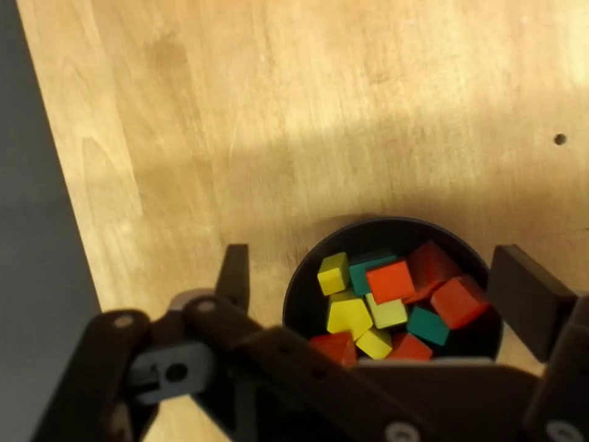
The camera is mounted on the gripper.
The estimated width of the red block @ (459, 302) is 37 millimeters.
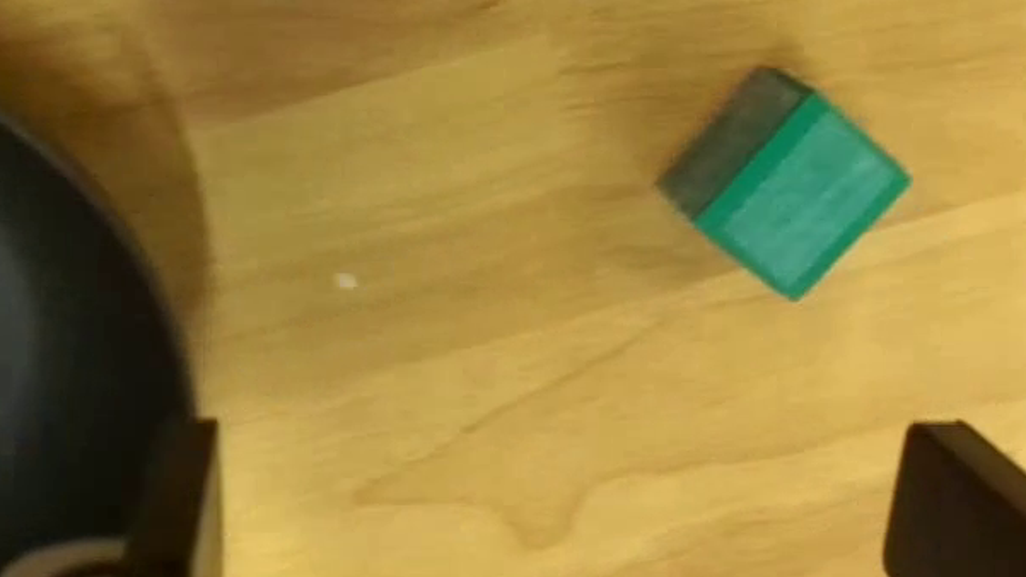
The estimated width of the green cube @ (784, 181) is 44 millimeters.
